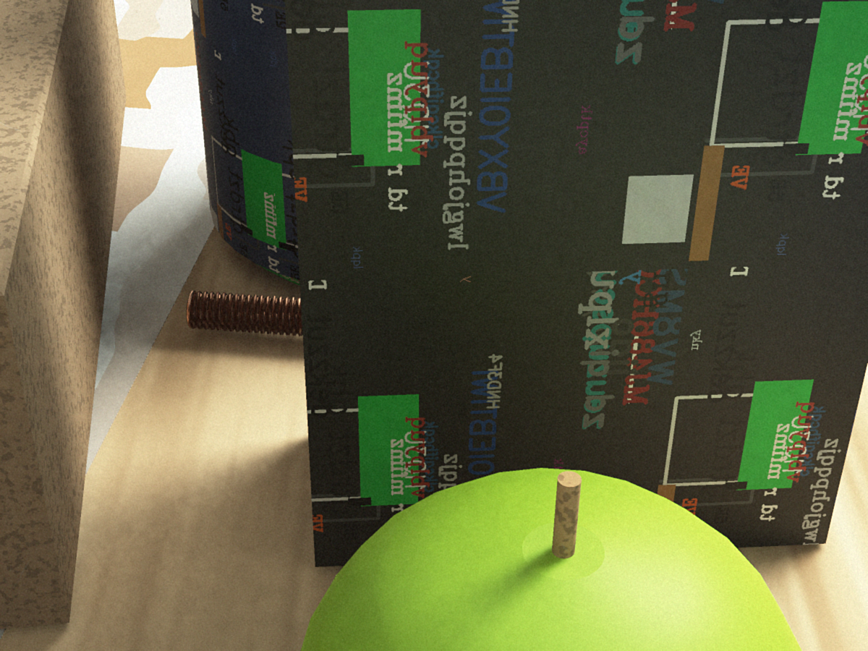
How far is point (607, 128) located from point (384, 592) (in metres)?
0.071

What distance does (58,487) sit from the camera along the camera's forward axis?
0.698ft

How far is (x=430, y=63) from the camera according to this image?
0.177m

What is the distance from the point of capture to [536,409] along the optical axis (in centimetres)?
21.0

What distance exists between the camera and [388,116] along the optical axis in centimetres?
18.1

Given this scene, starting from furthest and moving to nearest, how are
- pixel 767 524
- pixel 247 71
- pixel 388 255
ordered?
pixel 247 71, pixel 767 524, pixel 388 255

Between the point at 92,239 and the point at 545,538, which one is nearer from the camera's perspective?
the point at 545,538

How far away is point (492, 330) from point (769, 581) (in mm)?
66

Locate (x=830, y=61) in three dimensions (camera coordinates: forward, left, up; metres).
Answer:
(0.181, -0.052, 0.035)

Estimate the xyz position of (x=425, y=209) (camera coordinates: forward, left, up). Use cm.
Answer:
(18.9, 0.1, 1.6)

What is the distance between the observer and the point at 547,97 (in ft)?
0.593

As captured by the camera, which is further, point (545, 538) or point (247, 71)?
point (247, 71)

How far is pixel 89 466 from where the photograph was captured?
0.246 metres

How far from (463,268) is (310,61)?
0.038 m

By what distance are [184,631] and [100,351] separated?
3.12 inches

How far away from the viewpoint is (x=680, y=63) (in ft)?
0.589

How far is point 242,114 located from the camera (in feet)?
0.895

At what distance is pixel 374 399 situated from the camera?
0.679 ft

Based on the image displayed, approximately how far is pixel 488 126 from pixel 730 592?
0.226 ft

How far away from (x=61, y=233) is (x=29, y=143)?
0.024m

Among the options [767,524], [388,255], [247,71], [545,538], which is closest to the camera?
[545,538]

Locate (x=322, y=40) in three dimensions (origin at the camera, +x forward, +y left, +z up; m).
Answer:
(0.174, 0.014, 0.036)

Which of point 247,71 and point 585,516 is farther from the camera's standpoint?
point 247,71
